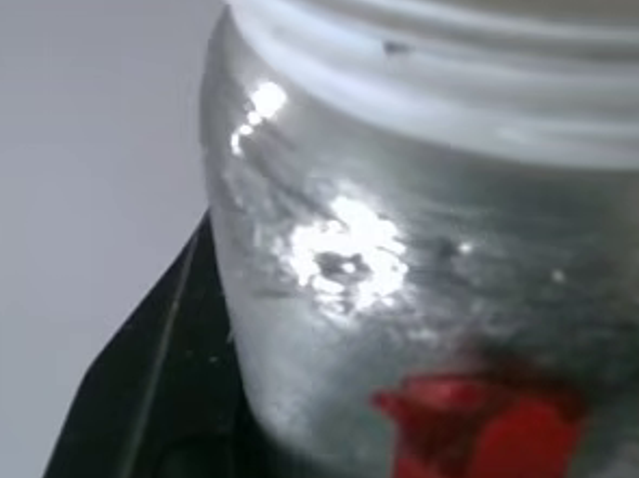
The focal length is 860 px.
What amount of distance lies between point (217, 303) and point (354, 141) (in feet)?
0.074

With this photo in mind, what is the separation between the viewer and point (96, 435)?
6.2 centimetres

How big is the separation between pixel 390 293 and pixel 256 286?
0.034 feet

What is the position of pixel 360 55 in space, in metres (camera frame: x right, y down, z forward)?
(0.003, -0.011, 0.052)

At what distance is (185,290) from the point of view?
7.2 centimetres

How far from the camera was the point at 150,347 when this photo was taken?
0.221 feet

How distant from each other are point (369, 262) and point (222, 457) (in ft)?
0.061

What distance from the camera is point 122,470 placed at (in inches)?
2.35

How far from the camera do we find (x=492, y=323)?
55mm

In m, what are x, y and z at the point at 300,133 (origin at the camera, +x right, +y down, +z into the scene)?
(-0.001, -0.007, 0.055)

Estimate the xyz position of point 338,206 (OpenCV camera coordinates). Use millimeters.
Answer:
(1, -2, 55)

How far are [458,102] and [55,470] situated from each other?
37 mm

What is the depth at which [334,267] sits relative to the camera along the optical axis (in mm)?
56

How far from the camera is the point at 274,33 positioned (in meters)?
0.054

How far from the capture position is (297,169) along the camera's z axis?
0.056 metres

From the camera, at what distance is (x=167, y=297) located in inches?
2.83
